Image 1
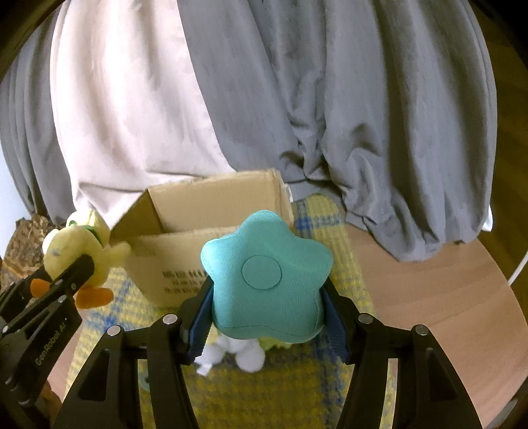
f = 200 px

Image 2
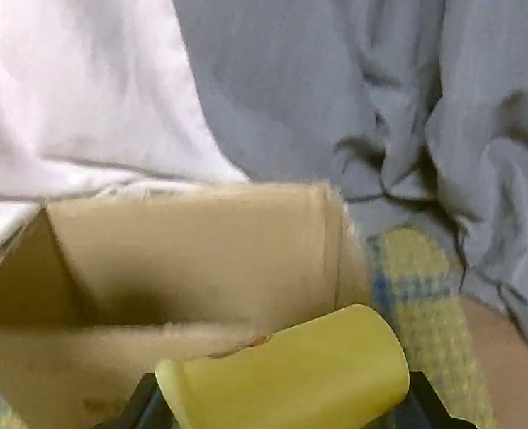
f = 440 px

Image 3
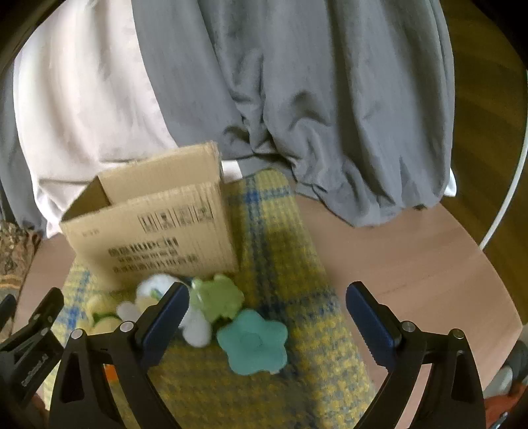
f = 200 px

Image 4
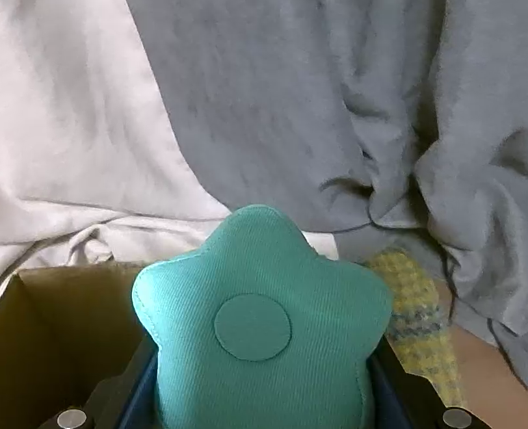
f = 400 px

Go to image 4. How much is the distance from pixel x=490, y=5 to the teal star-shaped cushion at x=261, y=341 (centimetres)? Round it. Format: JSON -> {"result_cm": 25}
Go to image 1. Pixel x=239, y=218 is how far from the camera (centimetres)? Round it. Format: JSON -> {"result_cm": 36}
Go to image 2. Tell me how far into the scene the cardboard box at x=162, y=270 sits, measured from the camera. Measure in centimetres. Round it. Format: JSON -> {"result_cm": 36}
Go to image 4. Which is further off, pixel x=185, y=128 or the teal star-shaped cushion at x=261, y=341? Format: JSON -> {"result": "pixel x=185, y=128"}
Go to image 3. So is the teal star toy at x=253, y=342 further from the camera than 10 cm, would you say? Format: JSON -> {"result": true}
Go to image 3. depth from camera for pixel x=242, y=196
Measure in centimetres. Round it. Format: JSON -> {"result_cm": 44}
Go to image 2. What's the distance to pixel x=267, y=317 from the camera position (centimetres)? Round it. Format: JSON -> {"result_cm": 38}
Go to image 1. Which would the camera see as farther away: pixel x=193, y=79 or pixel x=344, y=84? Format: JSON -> {"result": "pixel x=193, y=79"}
